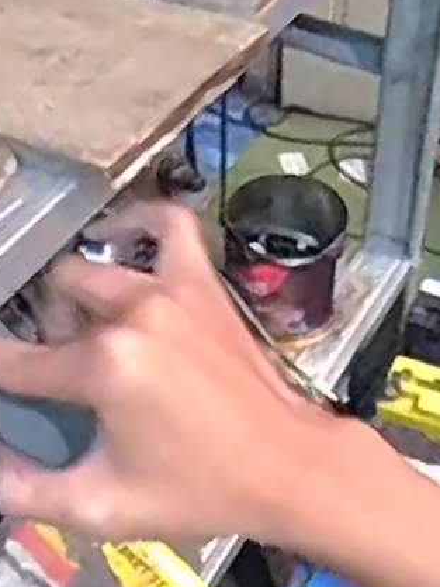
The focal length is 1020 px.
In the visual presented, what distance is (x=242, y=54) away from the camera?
607 mm

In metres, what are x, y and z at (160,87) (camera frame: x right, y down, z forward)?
(-0.034, -0.117, 0.581)

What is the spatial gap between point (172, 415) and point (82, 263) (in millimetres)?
82

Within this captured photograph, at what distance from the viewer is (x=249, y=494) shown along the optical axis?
0.35 m

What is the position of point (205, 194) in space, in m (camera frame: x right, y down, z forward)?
(-0.018, -0.131, 1.356)

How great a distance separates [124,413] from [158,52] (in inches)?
12.88

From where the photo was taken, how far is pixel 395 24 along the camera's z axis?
1.20 meters

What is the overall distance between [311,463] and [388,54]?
952 millimetres

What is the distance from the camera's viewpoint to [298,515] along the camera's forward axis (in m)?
0.35

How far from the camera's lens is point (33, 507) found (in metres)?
0.35

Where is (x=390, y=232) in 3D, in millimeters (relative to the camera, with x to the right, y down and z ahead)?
(230, -81, 1366)

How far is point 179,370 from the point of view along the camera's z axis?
0.34m

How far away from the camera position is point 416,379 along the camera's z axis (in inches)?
44.15

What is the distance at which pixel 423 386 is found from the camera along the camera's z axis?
1.11 meters

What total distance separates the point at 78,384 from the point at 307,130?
196.7 cm

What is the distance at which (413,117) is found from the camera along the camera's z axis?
125.3 centimetres
